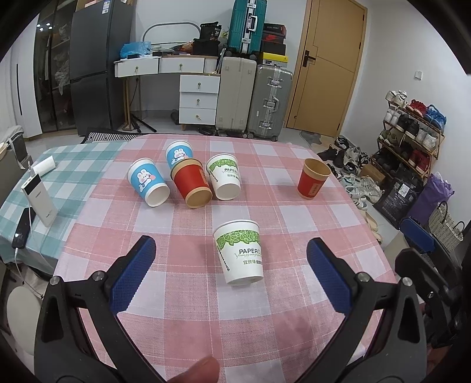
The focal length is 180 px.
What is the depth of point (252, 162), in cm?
53.6
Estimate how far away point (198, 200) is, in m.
0.352
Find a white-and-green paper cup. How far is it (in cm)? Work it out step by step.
Position in the image: (221, 166)
Edge pixels: (219, 154), (227, 200)
Size in the image = sqrt((227 - 219)^2 + (200 - 154)^2) = 47 px
Actual size: about 10.4 cm
Distance from the camera = focal length * actual size / size in the image = 180 * 10.4 / 47 = 39.8 cm
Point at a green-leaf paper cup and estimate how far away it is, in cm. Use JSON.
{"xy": [238, 238], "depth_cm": 24.7}
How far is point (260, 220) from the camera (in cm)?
36.4
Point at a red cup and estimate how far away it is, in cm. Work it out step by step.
Position in the image: (187, 174)
Edge pixels: (180, 160), (205, 204)
Size in the image = sqrt((205 - 180)^2 + (204 - 160)^2) = 51 px
Actual size: about 10.5 cm
Distance from the camera = focal length * actual size / size in the image = 180 * 10.5 / 51 = 37.1 cm
